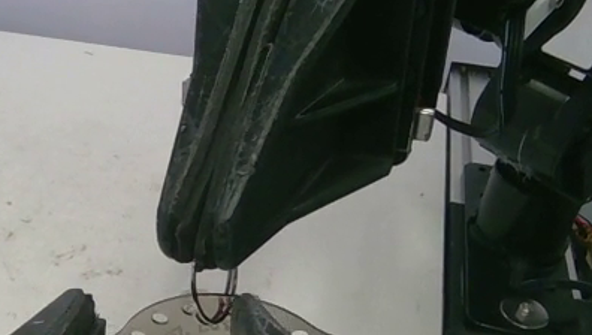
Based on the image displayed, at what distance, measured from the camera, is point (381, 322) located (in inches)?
17.14

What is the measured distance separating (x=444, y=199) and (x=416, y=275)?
0.346 feet

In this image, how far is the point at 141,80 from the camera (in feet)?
2.254

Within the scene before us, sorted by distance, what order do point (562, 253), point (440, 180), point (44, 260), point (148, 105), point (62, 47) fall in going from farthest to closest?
point (62, 47) > point (148, 105) > point (440, 180) > point (562, 253) > point (44, 260)

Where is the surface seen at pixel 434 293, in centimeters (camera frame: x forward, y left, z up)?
(46.5, -9.3, -8.8)

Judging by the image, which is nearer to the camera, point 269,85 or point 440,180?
point 269,85

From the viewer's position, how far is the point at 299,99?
0.146m

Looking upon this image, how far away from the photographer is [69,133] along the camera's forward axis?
1.924 ft

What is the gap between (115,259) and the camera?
452 millimetres

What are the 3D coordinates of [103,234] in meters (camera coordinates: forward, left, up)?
(0.473, 0.146, -0.050)

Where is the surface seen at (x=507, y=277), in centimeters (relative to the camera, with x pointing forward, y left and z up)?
(47.7, -14.5, -7.8)

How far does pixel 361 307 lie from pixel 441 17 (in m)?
0.287

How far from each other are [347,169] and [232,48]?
0.050 meters

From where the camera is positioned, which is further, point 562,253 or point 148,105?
point 148,105

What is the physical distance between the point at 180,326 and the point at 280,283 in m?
0.082

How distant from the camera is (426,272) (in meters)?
0.484

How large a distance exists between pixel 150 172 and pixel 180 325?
17.9 centimetres

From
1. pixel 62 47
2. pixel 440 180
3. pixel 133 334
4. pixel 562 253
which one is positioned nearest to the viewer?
pixel 133 334

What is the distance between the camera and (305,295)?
0.447m

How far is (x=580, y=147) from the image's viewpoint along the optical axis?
1.372ft

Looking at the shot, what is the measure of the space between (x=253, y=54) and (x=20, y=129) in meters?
0.504

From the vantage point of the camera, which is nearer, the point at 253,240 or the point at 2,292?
the point at 253,240

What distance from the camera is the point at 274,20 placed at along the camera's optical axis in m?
0.150
